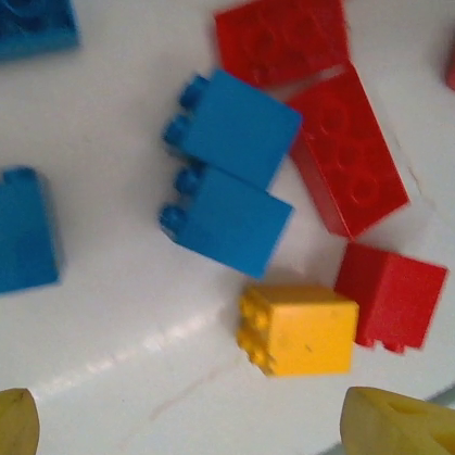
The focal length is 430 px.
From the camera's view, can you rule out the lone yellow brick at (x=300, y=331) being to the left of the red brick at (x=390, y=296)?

no

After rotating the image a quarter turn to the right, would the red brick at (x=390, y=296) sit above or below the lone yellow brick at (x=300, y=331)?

below

